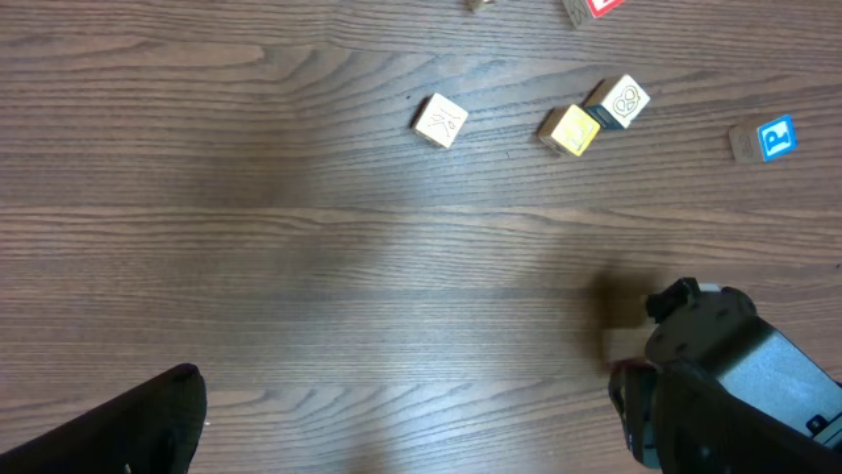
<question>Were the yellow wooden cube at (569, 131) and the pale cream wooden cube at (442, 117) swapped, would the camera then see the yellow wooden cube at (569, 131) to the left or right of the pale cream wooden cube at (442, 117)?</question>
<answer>left</answer>
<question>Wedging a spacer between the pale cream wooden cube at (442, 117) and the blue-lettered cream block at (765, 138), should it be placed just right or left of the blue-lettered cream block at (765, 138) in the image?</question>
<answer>left</answer>
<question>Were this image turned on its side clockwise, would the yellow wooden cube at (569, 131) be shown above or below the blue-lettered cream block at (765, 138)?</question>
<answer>above</answer>
